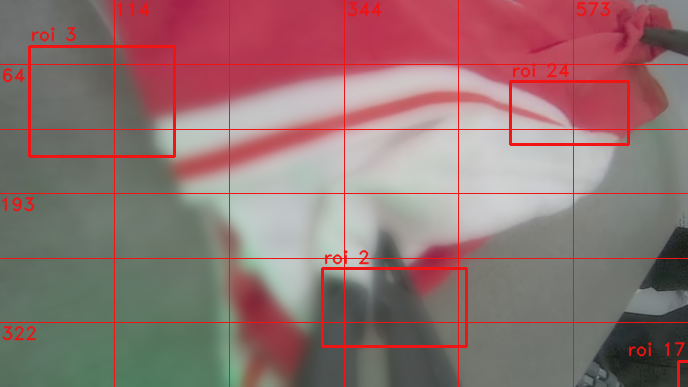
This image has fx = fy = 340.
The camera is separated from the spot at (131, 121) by 10cm.
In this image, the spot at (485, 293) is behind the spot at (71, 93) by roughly 5cm.
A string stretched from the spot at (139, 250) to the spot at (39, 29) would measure 7cm.
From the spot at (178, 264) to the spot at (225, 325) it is 2cm.
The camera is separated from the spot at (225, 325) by 10cm.
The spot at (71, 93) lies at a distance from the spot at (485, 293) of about 17cm.
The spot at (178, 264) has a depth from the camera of 10cm.
